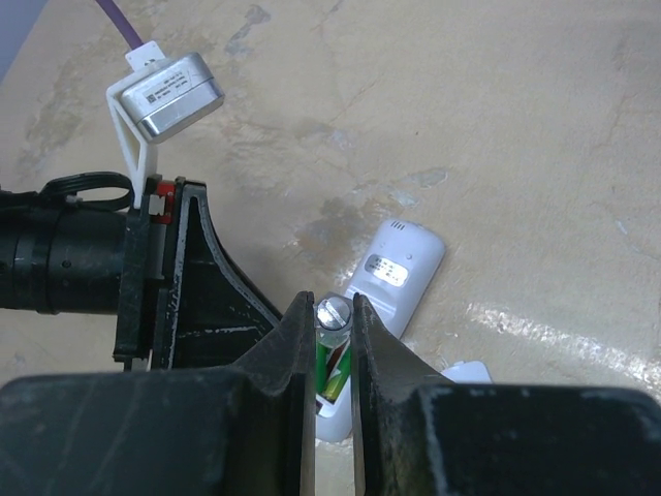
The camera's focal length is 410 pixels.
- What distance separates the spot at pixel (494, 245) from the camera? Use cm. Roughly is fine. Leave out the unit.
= 25
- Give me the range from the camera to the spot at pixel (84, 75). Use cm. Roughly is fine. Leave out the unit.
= 45
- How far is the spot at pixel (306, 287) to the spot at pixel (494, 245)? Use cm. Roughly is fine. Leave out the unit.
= 13
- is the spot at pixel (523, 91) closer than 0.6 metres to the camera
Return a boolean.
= true
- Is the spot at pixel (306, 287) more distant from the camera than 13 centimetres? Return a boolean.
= true
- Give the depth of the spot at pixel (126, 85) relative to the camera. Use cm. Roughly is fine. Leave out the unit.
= 17
